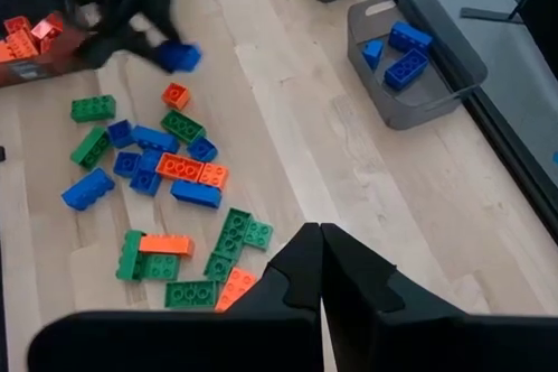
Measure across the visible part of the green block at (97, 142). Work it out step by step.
Actual size ≈ 6.3 cm
Edges: (79, 164), (107, 131)
Size in the image = √((107 − 79)² + (164 − 131)²) = 43 px
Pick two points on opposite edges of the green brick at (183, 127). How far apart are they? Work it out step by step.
Actual size ≈ 5.9 cm
Edges: (166, 116), (197, 136)
Size in the image = √((197 − 166)² + (136 − 116)²) = 37 px
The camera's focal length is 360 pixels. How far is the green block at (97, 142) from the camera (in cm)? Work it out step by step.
Depth = focal length × actual size / size in the image = 360 × 6.3 / 43 = 52.7 cm
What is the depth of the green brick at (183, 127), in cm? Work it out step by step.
Depth = focal length × actual size / size in the image = 360 × 5.9 / 37 = 57.4 cm
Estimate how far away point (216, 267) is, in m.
0.477
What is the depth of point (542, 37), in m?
1.521
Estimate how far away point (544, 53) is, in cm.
153.1
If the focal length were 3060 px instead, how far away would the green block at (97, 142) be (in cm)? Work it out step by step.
Depth = focal length × actual size / size in the image = 3060 × 6.3 / 43 = 448.3 cm
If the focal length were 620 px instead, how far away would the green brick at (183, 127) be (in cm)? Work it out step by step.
Depth = focal length × actual size / size in the image = 620 × 5.9 / 37 = 98.9 cm
